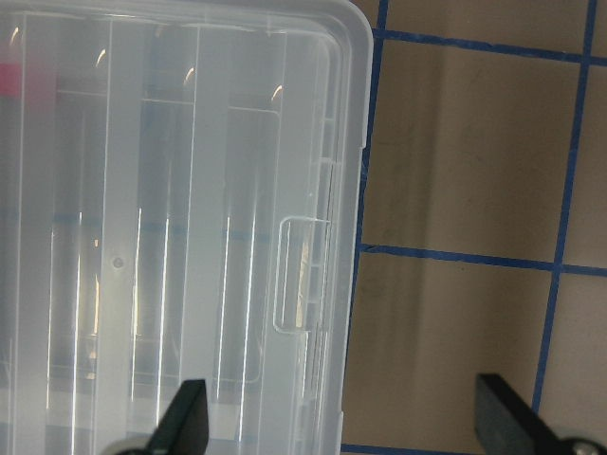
Input: Moving forward 9.9 inches along where it's aimed, does the hand stay short of the lid near (182, 137)? Reply YES or NO.
Output: YES
Input: Please state the horizontal and vertical adjustment that aligns the gripper's axis with the lid near (182, 137). I need it in inches. Roughly is fine.
Output: 6 inches to the left / 5 inches up
